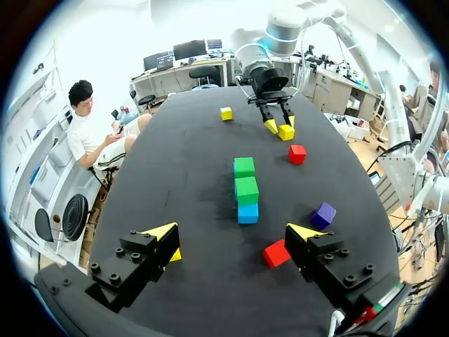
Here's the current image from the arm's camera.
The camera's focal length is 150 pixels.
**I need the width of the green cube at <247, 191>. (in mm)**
approx. 30 millimetres

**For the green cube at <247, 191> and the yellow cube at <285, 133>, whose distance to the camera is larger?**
the yellow cube

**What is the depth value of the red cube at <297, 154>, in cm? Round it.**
approx. 29 centimetres

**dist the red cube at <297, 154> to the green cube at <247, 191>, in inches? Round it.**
approx. 6 inches

